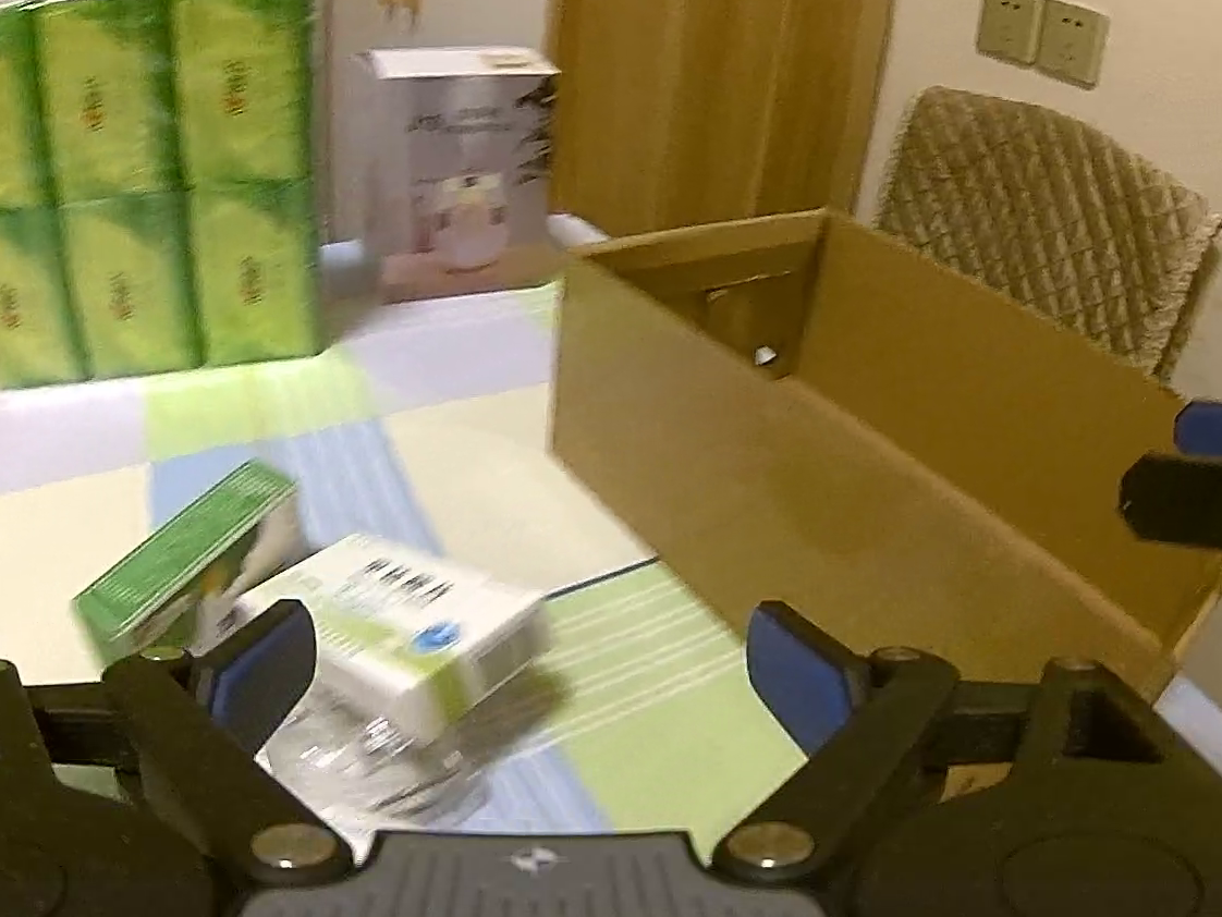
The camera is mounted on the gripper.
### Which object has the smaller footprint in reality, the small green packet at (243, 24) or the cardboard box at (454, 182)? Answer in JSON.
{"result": "small green packet"}

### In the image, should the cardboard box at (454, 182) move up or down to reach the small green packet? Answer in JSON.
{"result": "up"}

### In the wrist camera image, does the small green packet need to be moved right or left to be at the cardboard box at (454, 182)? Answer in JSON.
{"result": "right"}

